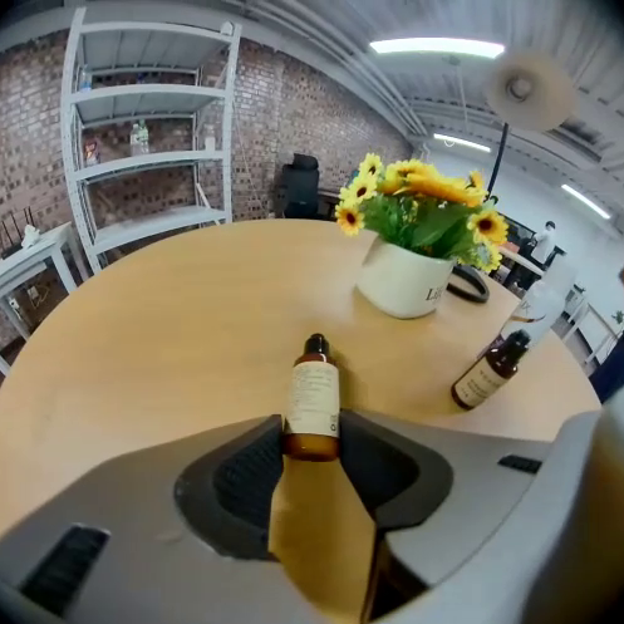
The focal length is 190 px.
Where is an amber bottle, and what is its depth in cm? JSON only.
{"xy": [314, 409], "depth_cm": 9.7}
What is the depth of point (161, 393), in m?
0.119
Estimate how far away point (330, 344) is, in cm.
17.8
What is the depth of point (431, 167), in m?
0.151
